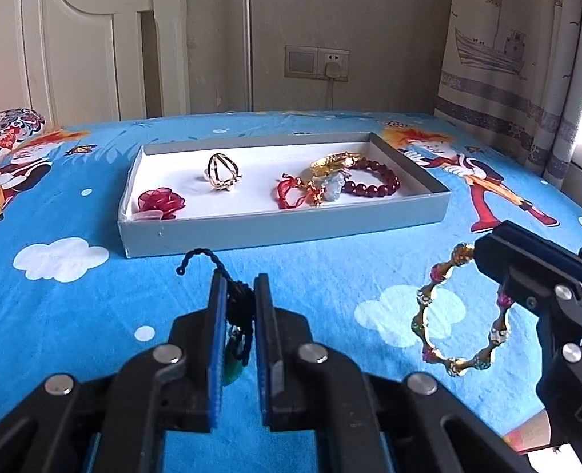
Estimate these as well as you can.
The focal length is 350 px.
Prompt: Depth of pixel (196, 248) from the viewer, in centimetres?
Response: Somewhere near 26.2 centimetres.

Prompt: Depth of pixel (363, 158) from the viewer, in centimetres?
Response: Somewhere near 40.6 centimetres.

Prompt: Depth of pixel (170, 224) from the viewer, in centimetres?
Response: Somewhere near 24.6 centimetres.

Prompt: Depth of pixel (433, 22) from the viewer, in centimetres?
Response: Somewhere near 80.9 centimetres.

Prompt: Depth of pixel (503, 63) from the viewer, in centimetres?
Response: Somewhere near 56.3 centimetres.

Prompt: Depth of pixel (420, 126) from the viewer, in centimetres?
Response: Somewhere near 61.4 centimetres.

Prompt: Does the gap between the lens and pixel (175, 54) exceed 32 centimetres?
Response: yep

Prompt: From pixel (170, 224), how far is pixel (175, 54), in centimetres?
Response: 72.2 centimetres

